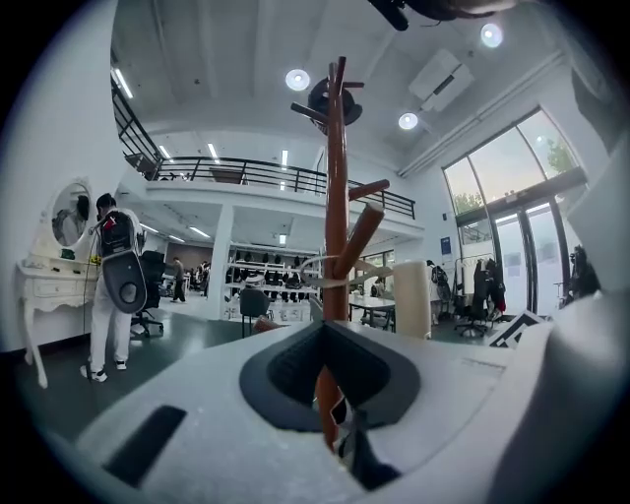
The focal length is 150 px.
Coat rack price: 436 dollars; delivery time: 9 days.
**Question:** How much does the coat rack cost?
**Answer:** 436 dollars

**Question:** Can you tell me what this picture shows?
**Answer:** A fisheye view of a bright, high-ceilinged room with a brown wooden stand with pegs in front, a person by a white vanity table on the left, an upper balcony with black railings, and tall glass doors on the right.

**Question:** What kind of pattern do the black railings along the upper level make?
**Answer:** Parallel horizontal bars

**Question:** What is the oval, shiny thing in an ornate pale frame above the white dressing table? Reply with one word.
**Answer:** Mirror

**Question:** Distance of pixel x=226, y=187 from the lens? Reply in plain English.
**Answer:** Its depth is about 276 centimeters.

